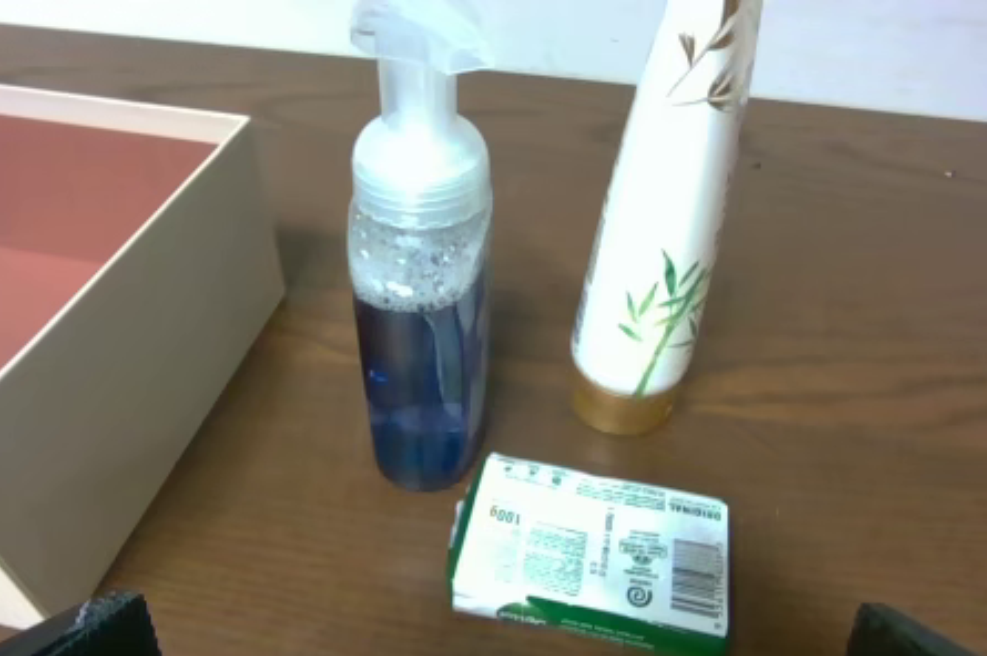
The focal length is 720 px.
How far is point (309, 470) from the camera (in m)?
0.28
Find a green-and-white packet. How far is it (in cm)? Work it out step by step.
Location: (591, 555)
Edges: (457, 526), (728, 585)
Size in the image = sqrt((728 - 457)^2 + (585 - 526)^2) = 277 px
Real size ≈ 8.8 cm
Distance from the camera = focal length * real size / size in the image = 720 * 8.8 / 277 = 22.9 cm
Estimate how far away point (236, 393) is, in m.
0.31
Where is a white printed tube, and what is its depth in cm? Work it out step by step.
Location: (664, 207)
Edges: (607, 198), (721, 225)
Size in the image = sqrt((721 - 607)^2 + (225 - 198)^2) = 117 px
Real size ≈ 3.9 cm
Distance from the camera = focal length * real size / size in the image = 720 * 3.9 / 117 = 24.0 cm
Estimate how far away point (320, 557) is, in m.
0.26
